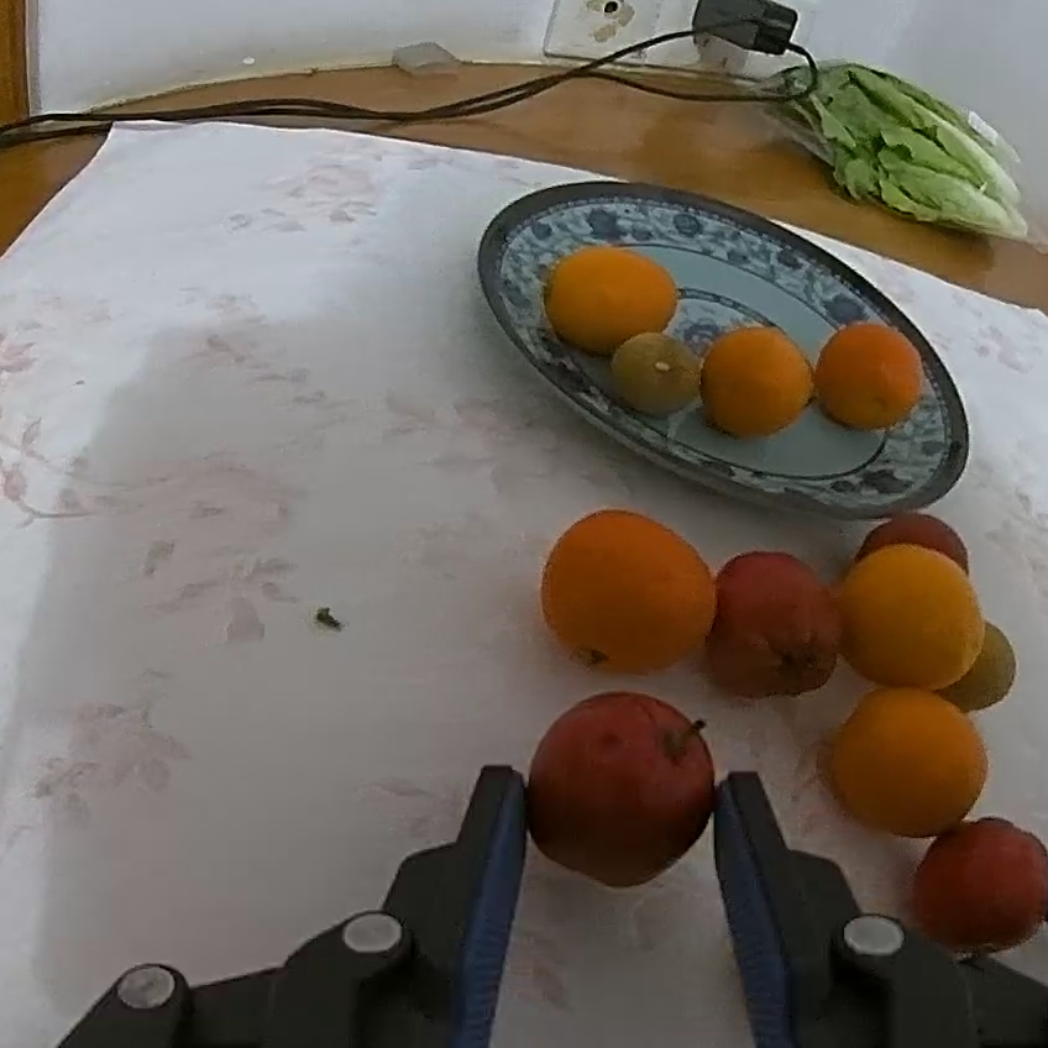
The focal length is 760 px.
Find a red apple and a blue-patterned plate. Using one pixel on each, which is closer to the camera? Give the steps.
Red apple: at (619, 780), depth ≈ 11.1 cm
Blue-patterned plate: at (743, 273), depth ≈ 28.2 cm
Comparison: 11.1 < 28.2
Answer: red apple
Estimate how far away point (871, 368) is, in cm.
21.8
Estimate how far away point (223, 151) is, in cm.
25.0
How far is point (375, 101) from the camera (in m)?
0.322
